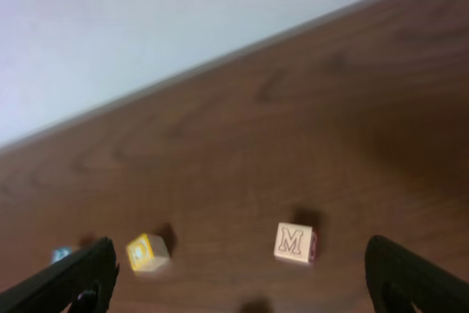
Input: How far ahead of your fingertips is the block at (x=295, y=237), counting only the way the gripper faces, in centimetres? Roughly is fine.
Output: 12
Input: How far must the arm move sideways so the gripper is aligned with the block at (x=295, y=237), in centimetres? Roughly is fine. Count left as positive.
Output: -5
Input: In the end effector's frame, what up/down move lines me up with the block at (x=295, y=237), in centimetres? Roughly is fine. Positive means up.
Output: -10
